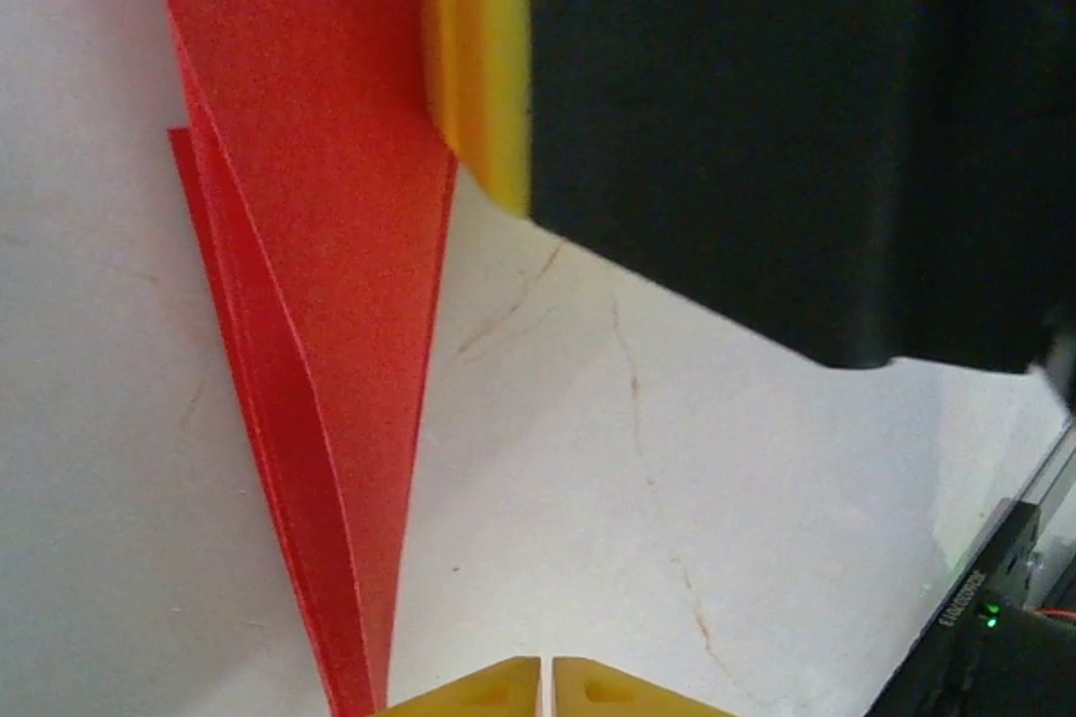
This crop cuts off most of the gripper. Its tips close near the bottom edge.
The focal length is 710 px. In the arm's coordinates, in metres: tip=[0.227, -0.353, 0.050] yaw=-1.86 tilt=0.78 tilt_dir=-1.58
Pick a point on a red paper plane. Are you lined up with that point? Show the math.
Red paper plane: at (326, 360)
Spot straight below the gripper: (408, 607)
Gap right in the image: about -0.013 m
Gap up in the image: about 0.043 m
Image right, in the arm's axes = (cos(yaw), sin(yaw)) = (cos(-1.86), sin(-1.86)) = (-0.285, -0.958)
Image up, in the arm's axes = (-sin(yaw), cos(yaw)) = (0.958, -0.285)
Move = gap right * image right + gap up * image up = -0.013 * (-0.285, -0.958) + 0.043 * (0.958, -0.285) = (0.045, 0.000) m
New position = tip + move = (0.227, -0.353) + (0.045, 0.000) = (0.272, -0.353) m
Distance to move = sqrt(0.045^2 + 0.000^2) = 0.045 m
Lined up (within 0.02 m)? 0.045 >= 0.02, so no
